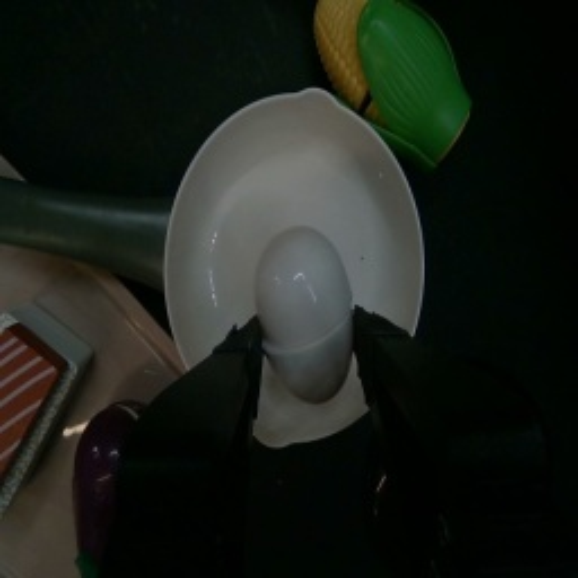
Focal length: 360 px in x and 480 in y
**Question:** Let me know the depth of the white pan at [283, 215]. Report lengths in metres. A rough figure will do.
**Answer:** roughly 0.16 metres

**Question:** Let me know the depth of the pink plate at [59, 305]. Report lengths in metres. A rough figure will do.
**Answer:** roughly 0.17 metres

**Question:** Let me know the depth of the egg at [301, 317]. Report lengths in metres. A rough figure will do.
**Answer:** roughly 0.12 metres

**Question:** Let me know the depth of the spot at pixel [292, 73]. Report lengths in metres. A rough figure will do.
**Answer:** roughly 0.17 metres

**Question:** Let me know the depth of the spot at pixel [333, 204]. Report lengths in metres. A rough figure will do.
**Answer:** roughly 0.16 metres

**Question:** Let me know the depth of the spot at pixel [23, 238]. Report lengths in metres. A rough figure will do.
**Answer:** roughly 0.14 metres

